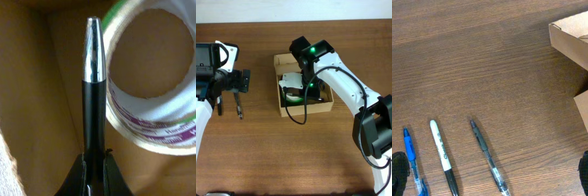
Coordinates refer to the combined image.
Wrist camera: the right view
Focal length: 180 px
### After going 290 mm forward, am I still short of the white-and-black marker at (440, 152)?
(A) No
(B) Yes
(A) No

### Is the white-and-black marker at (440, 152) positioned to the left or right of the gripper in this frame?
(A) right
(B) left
(B) left

